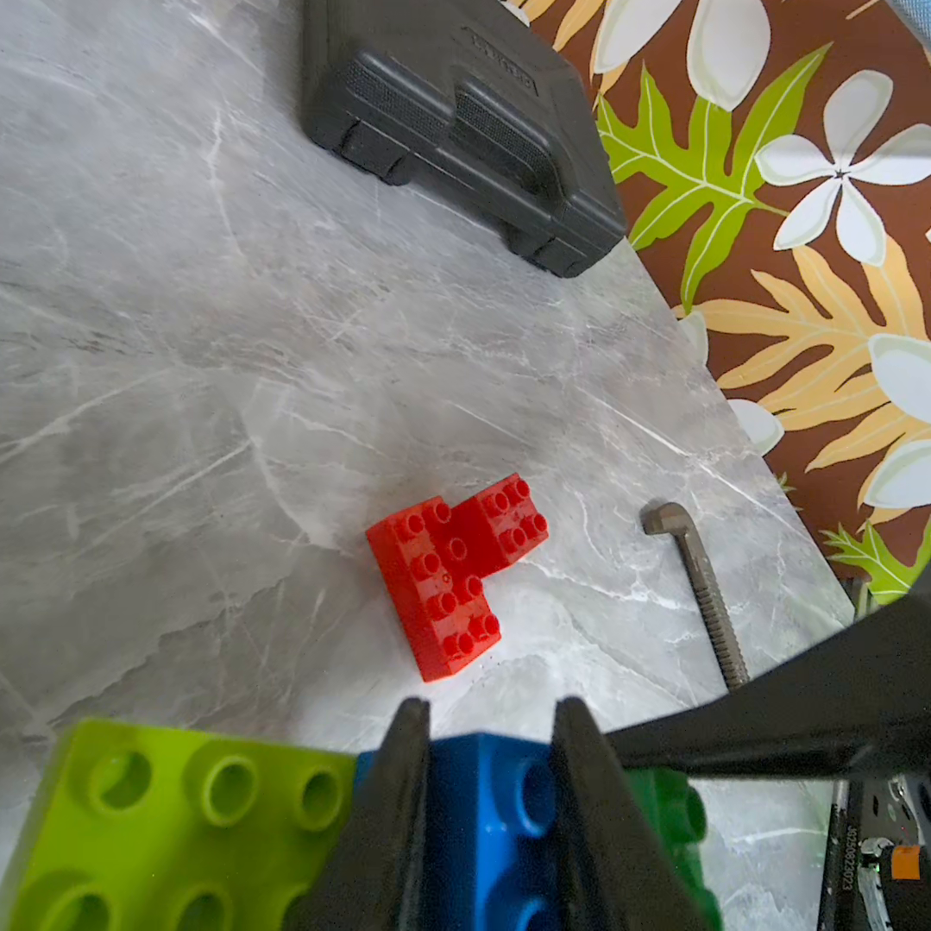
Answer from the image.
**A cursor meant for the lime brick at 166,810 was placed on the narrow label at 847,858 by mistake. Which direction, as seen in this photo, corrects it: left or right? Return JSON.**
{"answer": "left"}

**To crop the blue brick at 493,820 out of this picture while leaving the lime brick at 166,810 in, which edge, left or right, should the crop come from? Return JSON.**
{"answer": "right"}

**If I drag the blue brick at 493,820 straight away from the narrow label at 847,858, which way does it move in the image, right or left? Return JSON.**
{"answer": "left"}

